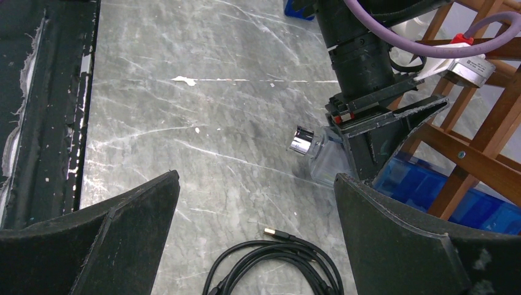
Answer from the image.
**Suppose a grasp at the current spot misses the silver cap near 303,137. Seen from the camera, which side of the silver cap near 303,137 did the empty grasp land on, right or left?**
Left

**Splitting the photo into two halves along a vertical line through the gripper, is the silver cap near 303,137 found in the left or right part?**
Right

